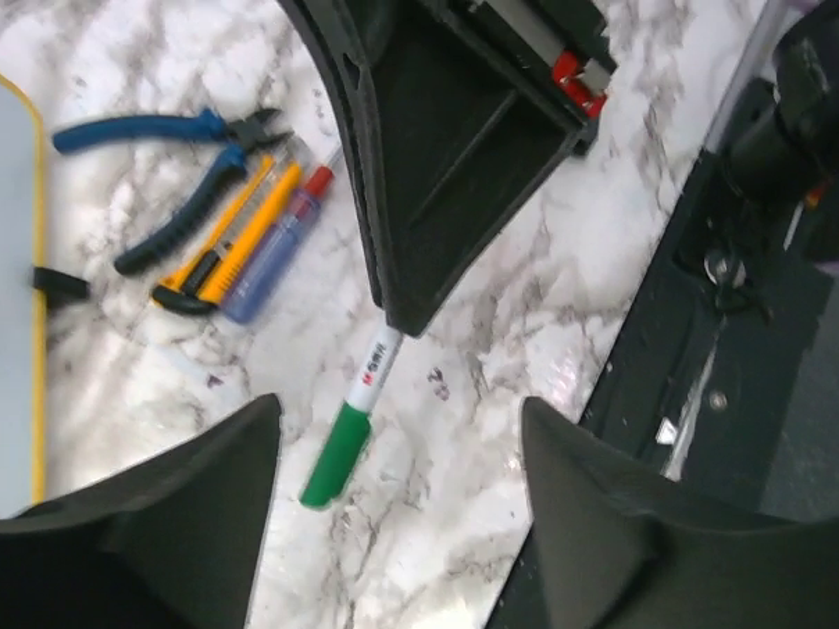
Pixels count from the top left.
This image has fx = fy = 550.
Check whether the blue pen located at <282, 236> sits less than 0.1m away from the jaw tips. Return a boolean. false
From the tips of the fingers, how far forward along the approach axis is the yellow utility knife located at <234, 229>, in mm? 195mm
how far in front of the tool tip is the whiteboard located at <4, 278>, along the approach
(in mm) 133mm
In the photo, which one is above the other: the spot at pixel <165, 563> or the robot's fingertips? the robot's fingertips
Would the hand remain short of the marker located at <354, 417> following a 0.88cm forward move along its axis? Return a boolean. true
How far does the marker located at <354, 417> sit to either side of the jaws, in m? 0.018m left
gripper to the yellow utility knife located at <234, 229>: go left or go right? left
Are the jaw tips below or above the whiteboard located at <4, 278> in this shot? below
